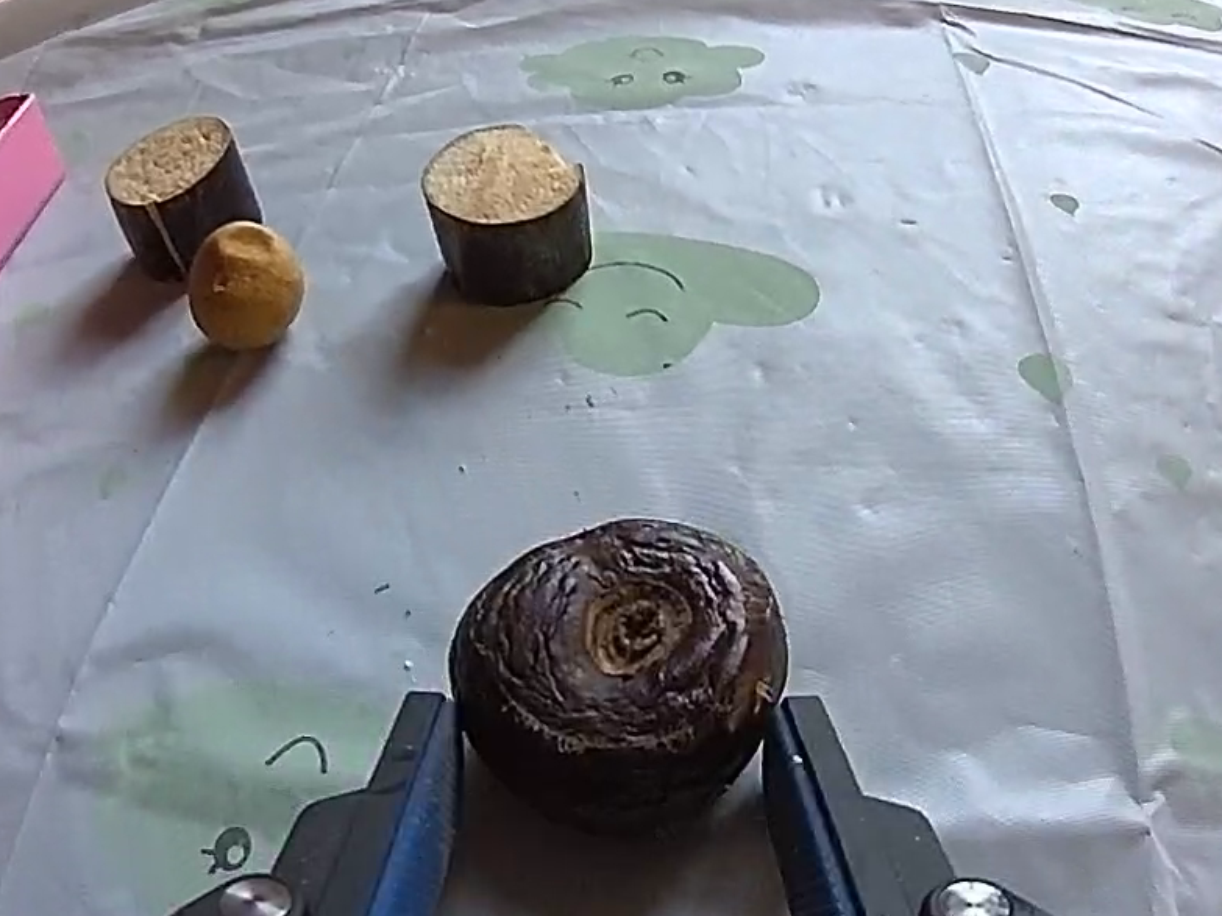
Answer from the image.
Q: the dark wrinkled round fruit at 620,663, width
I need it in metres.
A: approx. 0.042 metres
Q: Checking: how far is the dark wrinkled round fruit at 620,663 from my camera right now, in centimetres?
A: approx. 11.4 centimetres
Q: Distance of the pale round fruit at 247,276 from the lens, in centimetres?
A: approx. 18.2 centimetres
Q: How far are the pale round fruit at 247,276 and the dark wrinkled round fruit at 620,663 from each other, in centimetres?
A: approx. 11.8 centimetres
